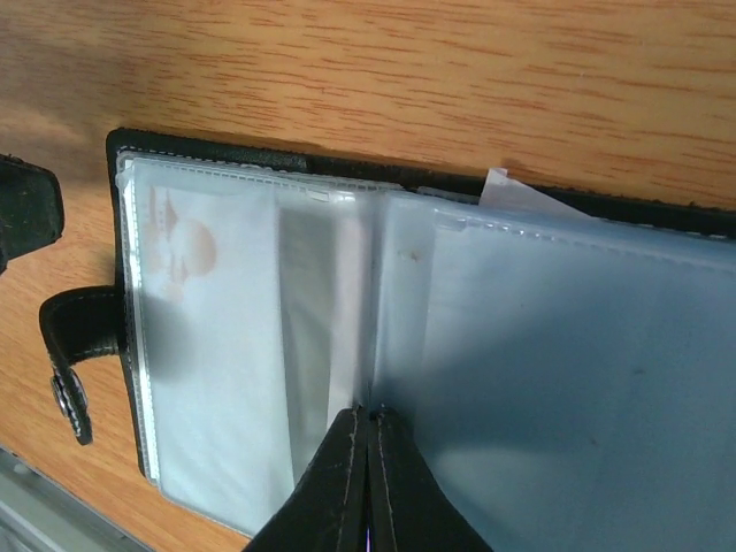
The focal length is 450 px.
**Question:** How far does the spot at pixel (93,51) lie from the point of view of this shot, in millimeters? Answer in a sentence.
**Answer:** The spot at pixel (93,51) appears at a camera distance of 106 millimeters.

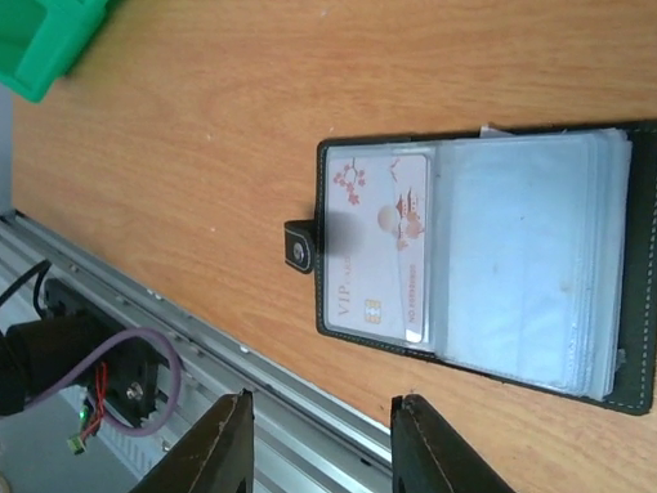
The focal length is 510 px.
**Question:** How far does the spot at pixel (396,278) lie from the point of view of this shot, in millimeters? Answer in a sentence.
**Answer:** The spot at pixel (396,278) appears at a camera distance of 237 millimeters.

